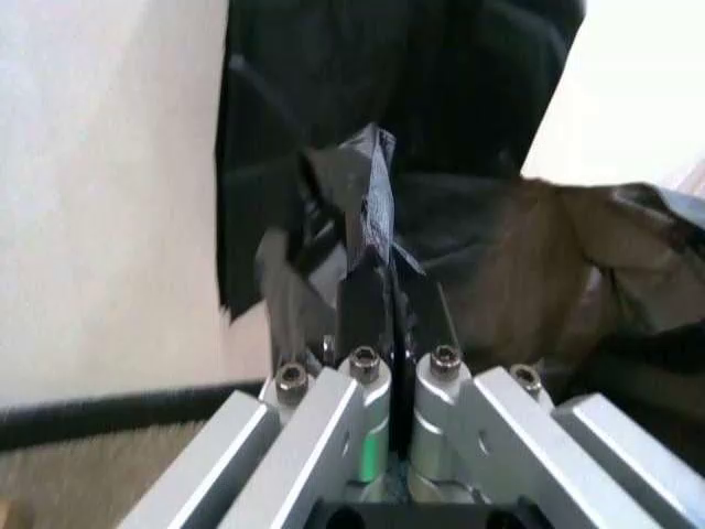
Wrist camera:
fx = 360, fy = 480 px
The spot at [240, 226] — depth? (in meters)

0.283 meters.

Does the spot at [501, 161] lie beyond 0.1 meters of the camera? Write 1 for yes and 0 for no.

1

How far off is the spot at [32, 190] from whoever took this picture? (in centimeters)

28.2 centimeters.

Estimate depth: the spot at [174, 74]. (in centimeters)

27.4 centimeters.

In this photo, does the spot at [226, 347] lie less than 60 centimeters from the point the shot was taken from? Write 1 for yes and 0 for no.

1

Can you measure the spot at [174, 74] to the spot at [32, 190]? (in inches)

5.4 inches.

